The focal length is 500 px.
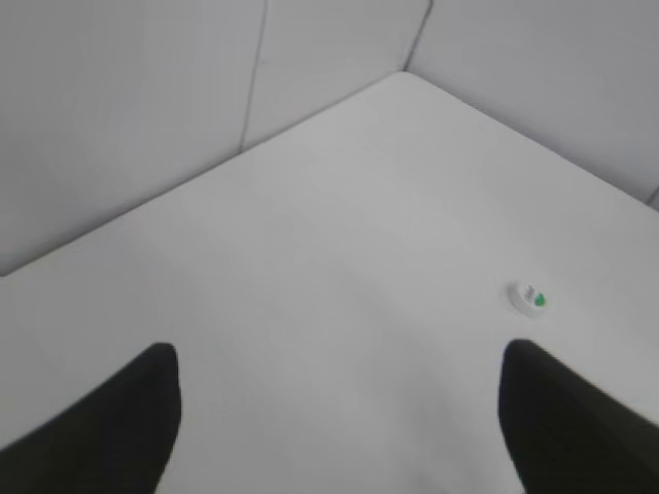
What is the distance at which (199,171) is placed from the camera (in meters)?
0.488

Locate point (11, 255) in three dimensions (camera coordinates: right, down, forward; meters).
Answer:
(-0.217, 0.018, 0.349)

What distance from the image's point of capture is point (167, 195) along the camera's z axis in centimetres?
44.3

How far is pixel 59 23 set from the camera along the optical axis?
0.285 m

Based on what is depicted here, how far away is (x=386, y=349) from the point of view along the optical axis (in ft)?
1.291

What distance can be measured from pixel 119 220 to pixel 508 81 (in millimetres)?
591

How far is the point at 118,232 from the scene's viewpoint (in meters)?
0.398

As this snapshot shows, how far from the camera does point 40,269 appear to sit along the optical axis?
0.355m

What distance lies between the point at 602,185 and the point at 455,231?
0.317m

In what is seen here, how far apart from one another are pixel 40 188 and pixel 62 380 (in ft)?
0.413

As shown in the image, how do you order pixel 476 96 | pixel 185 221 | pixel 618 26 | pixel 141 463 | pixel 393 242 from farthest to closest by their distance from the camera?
pixel 476 96 > pixel 618 26 > pixel 393 242 > pixel 185 221 > pixel 141 463

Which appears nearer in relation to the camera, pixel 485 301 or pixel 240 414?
pixel 240 414

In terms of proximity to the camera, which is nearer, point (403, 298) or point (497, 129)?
point (403, 298)

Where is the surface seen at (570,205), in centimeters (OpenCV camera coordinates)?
(30.5, -3.1, 64.6)

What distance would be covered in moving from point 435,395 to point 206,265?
0.201m

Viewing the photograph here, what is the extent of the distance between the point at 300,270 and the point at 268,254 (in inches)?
1.19

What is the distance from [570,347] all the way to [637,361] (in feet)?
0.234

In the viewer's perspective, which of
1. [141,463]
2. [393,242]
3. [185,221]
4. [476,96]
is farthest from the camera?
[476,96]

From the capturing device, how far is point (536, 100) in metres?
0.745

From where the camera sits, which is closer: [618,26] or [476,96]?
[618,26]

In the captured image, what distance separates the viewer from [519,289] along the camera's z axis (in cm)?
47.1

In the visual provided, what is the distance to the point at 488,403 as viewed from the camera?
38.5cm

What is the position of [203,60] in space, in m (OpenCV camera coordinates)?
(-0.100, -0.134, 0.404)
